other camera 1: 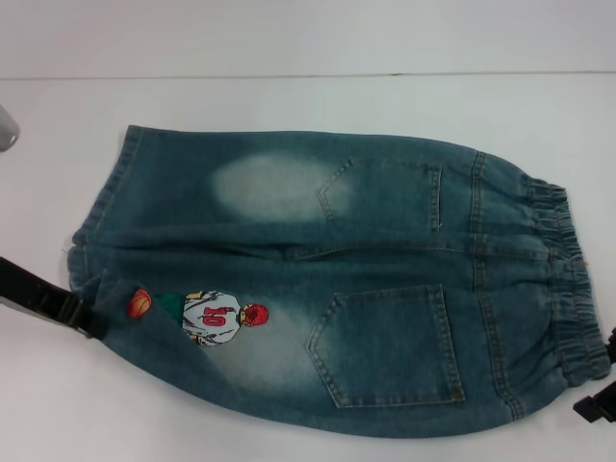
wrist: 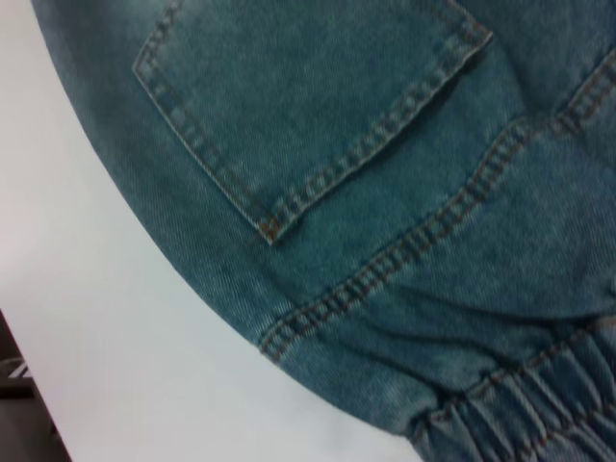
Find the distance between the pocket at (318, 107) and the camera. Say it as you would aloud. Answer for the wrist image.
ten inches
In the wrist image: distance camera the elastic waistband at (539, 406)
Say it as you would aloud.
eight inches
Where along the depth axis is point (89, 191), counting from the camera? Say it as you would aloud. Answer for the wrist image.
eleven inches
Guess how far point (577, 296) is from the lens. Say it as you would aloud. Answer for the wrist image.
eight inches
